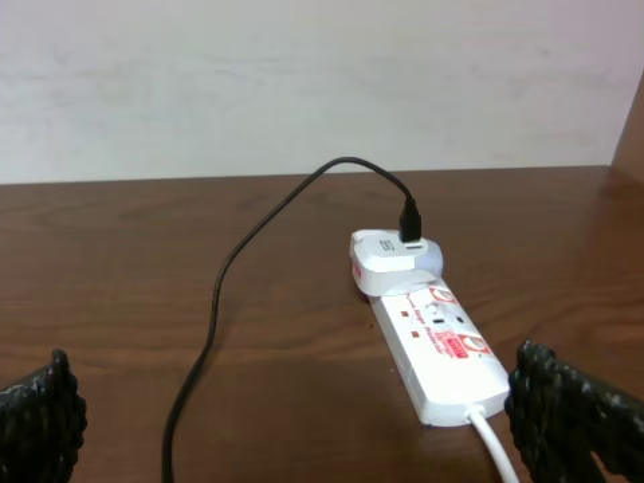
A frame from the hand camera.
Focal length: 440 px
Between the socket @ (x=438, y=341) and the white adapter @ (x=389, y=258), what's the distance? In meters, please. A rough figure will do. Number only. 0.07
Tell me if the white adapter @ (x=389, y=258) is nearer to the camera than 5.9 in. no
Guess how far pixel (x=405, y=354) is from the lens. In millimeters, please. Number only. 310
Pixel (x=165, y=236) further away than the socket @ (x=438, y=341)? yes
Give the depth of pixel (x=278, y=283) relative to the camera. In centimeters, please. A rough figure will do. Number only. 41
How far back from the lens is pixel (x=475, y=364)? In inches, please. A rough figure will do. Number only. 12
